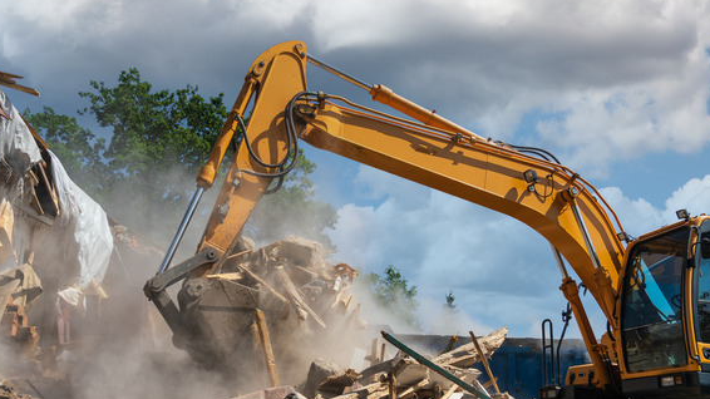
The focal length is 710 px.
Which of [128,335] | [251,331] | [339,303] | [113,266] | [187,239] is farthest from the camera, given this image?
[187,239]

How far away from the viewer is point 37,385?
346 inches

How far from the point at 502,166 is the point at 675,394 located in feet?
10.00

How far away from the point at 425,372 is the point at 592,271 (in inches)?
117

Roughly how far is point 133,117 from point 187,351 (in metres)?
21.8

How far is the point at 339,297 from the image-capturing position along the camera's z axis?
991 centimetres

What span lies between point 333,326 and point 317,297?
1.43 ft

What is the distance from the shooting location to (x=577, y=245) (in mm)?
8291

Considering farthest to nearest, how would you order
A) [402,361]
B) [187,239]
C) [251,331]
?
[187,239], [251,331], [402,361]

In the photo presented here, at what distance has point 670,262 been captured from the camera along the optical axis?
7.36 metres

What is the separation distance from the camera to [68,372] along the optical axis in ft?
31.6

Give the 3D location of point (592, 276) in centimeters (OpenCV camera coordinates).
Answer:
(271, 88, 821)

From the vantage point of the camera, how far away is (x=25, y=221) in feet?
39.4

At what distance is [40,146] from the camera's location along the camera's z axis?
12.2m

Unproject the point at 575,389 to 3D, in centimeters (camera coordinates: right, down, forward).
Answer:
(252, 218, 819)

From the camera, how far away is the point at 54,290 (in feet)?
41.0

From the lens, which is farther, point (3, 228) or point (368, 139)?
point (3, 228)

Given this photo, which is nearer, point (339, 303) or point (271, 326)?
point (271, 326)

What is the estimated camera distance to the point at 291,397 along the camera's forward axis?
227 inches

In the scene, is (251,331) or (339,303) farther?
(339,303)

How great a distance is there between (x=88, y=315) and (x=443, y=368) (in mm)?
8779

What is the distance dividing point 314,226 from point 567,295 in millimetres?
21630

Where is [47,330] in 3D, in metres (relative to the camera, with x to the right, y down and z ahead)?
(-5.24, 2.23, 11.88)
